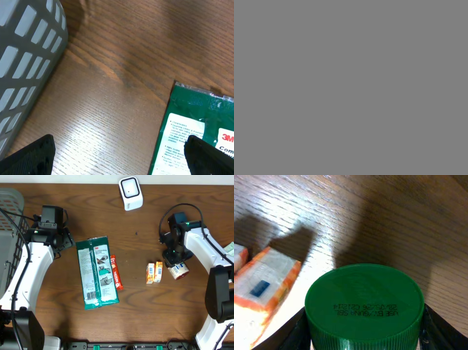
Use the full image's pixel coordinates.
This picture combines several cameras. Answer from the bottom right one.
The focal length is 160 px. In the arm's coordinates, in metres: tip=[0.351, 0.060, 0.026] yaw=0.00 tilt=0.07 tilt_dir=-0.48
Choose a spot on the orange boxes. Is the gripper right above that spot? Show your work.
Orange boxes: at (262, 284)
Spot straight below the gripper: (358, 283)
Offset right in the image ≈ -0.052 m
Offset up in the image ≈ 0.026 m
Image right, in the arm's axes = (cos(yaw), sin(yaw)) = (cos(0.00), sin(0.00)) = (1.000, 0.000)
Image up, in the arm's axes = (-sin(yaw), cos(yaw)) = (0.000, 1.000)
Move = offset right × image right + offset up × image up = -0.052 × (1.000, 0.000) + 0.026 × (0.000, 1.000) = (-0.052, 0.026) m
Target = tip + move = (0.351, 0.060) + (-0.052, 0.026) = (0.299, 0.086) m
Length of the move = √((-0.052)² + 0.026²) = 0.058 m
Lined up (within 0.02 m)? 0.058 ≥ 0.02, so no
